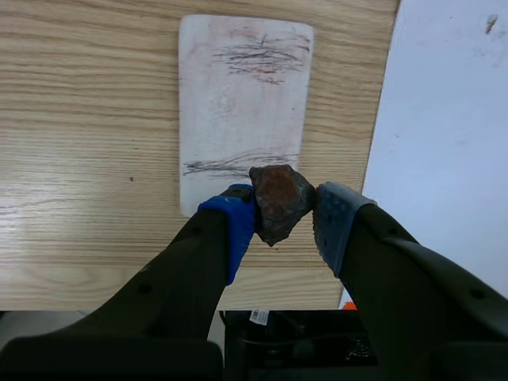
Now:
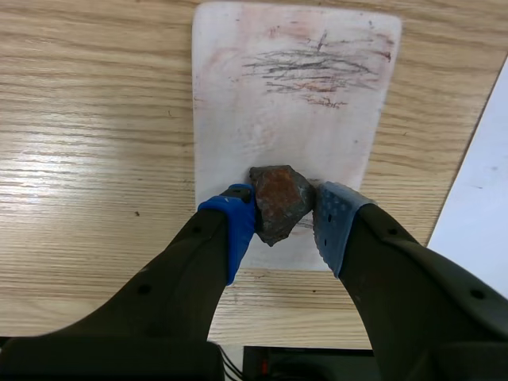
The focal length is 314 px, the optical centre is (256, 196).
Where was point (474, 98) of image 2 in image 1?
[373, 84]
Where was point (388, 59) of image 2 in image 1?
[307, 51]
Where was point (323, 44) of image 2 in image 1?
[264, 41]
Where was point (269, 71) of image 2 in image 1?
[230, 59]
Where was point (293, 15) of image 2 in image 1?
[244, 23]
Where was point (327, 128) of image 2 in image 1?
[272, 99]
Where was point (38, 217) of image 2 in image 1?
[49, 184]
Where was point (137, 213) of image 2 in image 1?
[132, 179]
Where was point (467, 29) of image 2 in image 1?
[359, 37]
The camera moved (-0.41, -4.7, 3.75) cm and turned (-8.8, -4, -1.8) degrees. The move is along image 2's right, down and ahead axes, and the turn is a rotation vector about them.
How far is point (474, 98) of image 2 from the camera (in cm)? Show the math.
In image 1: (373, 84)
Lens distortion: small
Corrected for the turn = (373, 84) rotated by (8.8, 4, 1.8) degrees = (413, 26)
Parallax in y = 26 - 98 = -72 px
Pixels from centre = 26 - 196 = -170 px
Depth = (focal length * move down - pixels from centre * move ahead) / parallax = (314 * (-4.7) - (-170) * 3.75) / (-72) = (-1475.8 - (-637.5)) / (-72) = -838.3 / (-72) = 11.6 cm
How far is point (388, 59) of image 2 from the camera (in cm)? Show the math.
In image 1: (307, 51)
Lens distortion: small
Corrected for the turn = (307, 51) rotated by (8.8, 4, 1.8) degrees = (341, -13)
Parallax in y = -13 - 59 = -72 px
Pixels from centre = -13 - 196 = -209 px
Depth = (focal length * move down - pixels from centre * move ahead) / parallax = (314 * (-4.7) - (-209) * 3.75) / (-72) = (-1475.8 - (-783.75)) / (-72) = -692.05 / (-72) = 9.6 cm
